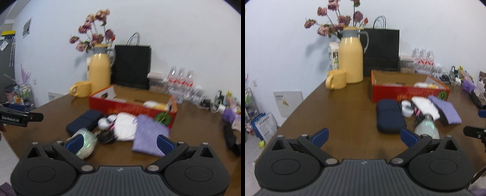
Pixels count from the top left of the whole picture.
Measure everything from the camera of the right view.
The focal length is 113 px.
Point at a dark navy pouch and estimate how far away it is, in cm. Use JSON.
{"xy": [389, 116], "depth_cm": 29.0}
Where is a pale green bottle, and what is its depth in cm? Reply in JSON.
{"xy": [427, 127], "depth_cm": 20.3}
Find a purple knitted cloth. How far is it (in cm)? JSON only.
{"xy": [447, 111], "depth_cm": 28.9}
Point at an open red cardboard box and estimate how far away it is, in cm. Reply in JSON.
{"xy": [411, 93], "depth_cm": 38.1}
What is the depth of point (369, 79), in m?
0.67
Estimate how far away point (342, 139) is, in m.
0.26
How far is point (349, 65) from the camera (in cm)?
56.4
